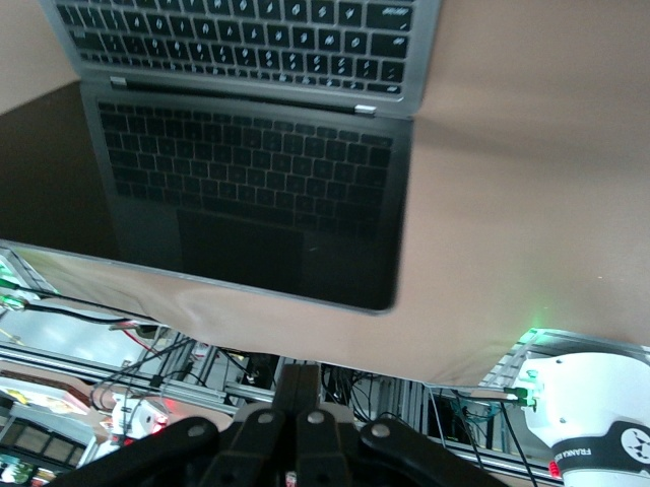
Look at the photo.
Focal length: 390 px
Q: Distance of the surface at 233,411 from the lens, in millimetres? Tell me briefly.
A: Estimated at 1320 mm.
Q: Depth of the surface at 301,299 from the viewer, in millimetres? Tell me briefly.
A: 170 mm from the camera.
Q: Estimate the distance between the camera and the surface at 503,360. (Unit: millimetres) Tell me briefly.
A: 606 mm.
Q: Tell me how far it is between the surface at 169,138 and the surface at 503,360. (Unit: millimetres) Tell me briefly.
A: 568 mm
Q: is the surface at 532,159 more distant from the lens than the surface at 169,138
Write 1 for yes and 0 for no.
A: 1
Q: Do you think the surface at 386,298 or the surface at 524,160 is closer to the camera? Tell me briefly.
A: That would be the surface at 386,298.
Q: Estimate, in the real 3D scene, the distance from the surface at 386,298 to the surface at 301,299. (Unit: millimetres) Tell me briefly.
A: I'd say 36 mm.
